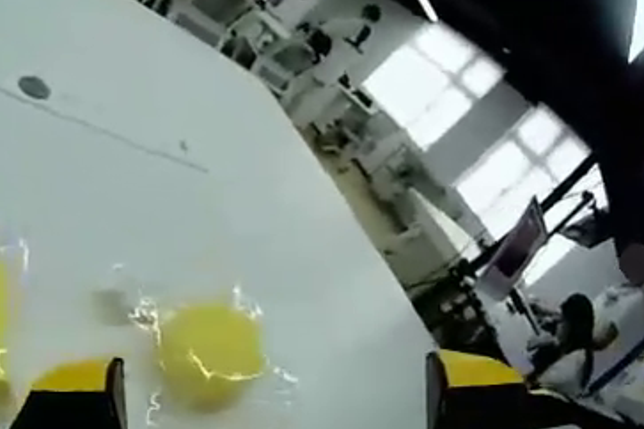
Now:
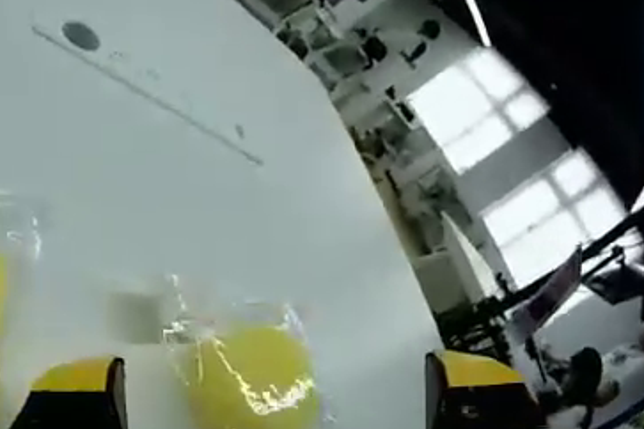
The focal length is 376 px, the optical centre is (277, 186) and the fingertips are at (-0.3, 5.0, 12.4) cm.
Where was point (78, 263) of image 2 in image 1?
[59, 268]
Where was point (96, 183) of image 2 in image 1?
[65, 205]
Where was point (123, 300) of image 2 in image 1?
[99, 295]
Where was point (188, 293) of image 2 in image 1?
[149, 285]
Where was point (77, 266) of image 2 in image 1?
[58, 271]
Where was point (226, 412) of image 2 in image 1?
[185, 373]
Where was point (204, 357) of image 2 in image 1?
[164, 331]
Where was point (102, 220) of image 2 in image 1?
[73, 234]
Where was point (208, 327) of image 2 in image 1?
[167, 309]
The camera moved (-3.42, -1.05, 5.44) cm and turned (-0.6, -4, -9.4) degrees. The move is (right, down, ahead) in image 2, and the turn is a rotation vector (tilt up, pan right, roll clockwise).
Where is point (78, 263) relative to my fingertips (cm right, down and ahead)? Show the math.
Match in image 1: (59, 268)
Lens distortion: significant, but it mostly cancels in the depth
Corrected for the turn = (59, 268) rotated by (0.6, 4, 9.4) degrees = (83, 228)
Shift in y = 228 - 263 = -35 px
Pixels from centre = 228 - 186 = 42 px
Depth = (focal length × move down - pixels from centre × move ahead) / shift = (376 × (-1.05) - 42 × 5.44) / (-35) = (-394.8 - 228.48) / (-35) = -623.28 / (-35) = 17.8 cm
Right of the camera ≈ -10.6 cm
Down from the camera ≈ 4.1 cm
Offset = (right, down, depth) - fingertips = (-10.6, 4.1, 17.8) - (-0.3, 5.0, 12.4) = (-10.3, -0.9, 5.4) cm
Between the fingers? no
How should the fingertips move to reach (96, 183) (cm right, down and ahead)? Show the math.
Match in image 1: (65, 205)
Lens distortion: too large to triangulate
Depth by eye ≈ 22.6 cm
Right of the camera ≈ -11.8 cm
Down from the camera ≈ -0.2 cm
Offset = (right, down, depth) - fingertips = (-11.8, -0.2, 22.6) - (-0.3, 5.0, 12.4) = (-11.5, -5.2, 10.2) cm
Between the fingers? no
